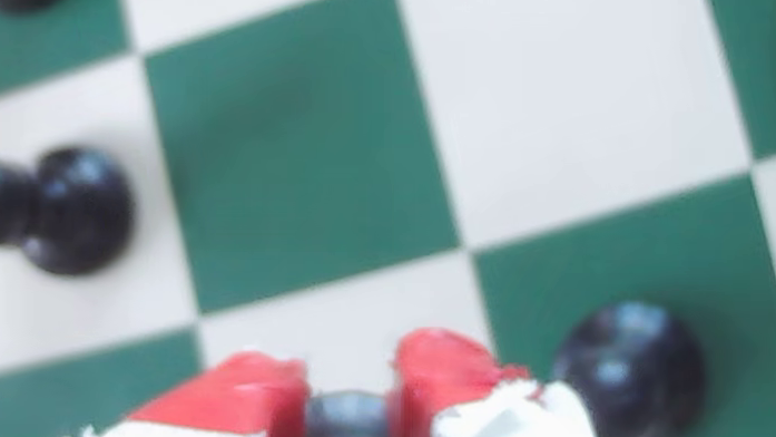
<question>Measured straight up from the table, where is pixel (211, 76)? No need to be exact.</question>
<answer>0 centimetres</answer>
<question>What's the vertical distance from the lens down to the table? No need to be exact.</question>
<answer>17 centimetres</answer>
